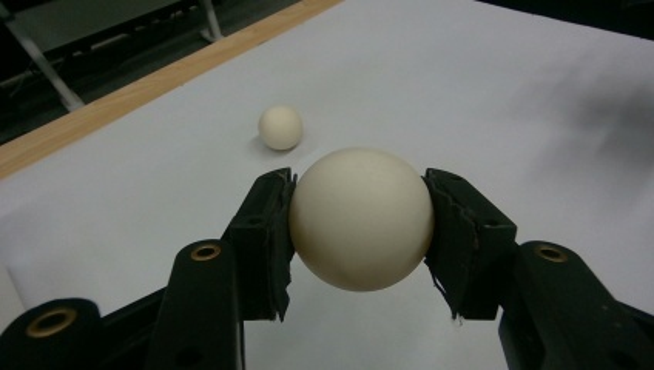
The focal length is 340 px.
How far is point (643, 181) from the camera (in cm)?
26.4
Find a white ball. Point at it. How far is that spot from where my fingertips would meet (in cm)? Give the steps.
Where the fingertips would meet: at (357, 204), depth ≈ 11.2 cm
White ball: at (279, 121), depth ≈ 28.5 cm
Ahead = object depth - fingertip depth = 28.5 - 11.2 = 17.3 cm
Right of the fingertips ≈ -5.0 cm
Down from the fingertips ≈ -6.1 cm
Straight-line distance = √(ahead² + right² + down²) = √(17.3² + (-5.0)² + (-6.1)²) = 19.0 cm
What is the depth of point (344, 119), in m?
0.334
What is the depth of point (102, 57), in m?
1.734
